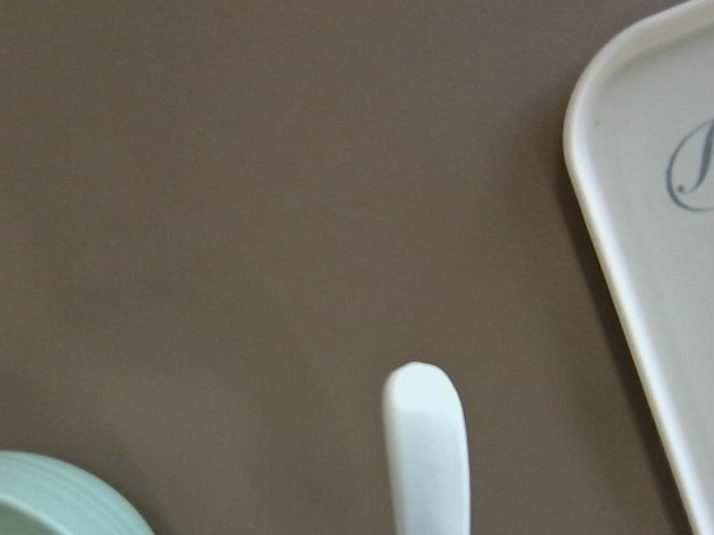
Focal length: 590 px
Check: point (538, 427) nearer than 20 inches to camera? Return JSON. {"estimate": true}
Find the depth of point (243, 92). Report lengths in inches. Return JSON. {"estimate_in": 7.9}
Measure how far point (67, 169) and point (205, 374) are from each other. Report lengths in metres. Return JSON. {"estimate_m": 0.089}
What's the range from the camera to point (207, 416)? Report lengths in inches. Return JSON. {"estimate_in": 8.9}
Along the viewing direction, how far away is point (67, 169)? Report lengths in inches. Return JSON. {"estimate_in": 8.5}
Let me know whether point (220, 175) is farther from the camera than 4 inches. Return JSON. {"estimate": true}
